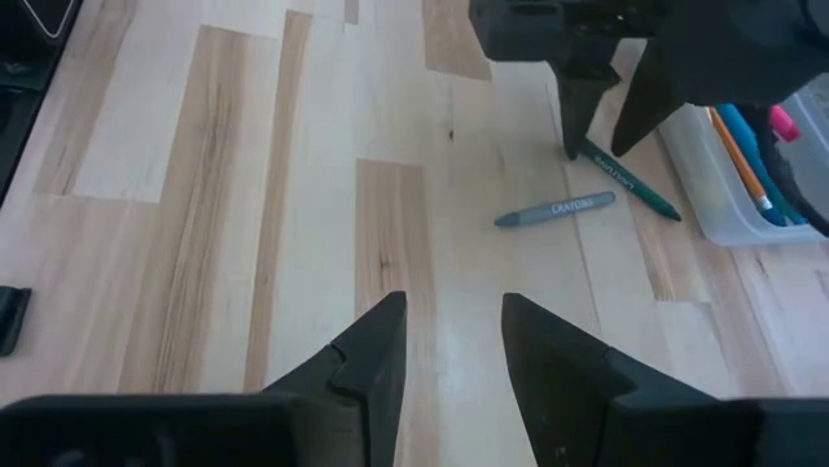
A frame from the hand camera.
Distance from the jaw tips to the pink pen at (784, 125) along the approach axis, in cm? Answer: 22.0 cm
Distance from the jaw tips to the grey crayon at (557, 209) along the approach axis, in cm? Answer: 14.3 cm
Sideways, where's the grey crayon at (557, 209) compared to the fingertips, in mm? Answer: 72 mm to the right
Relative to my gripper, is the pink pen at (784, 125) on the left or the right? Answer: right
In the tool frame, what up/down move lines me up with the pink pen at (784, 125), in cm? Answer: 2.4 cm up
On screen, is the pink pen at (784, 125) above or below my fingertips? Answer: above
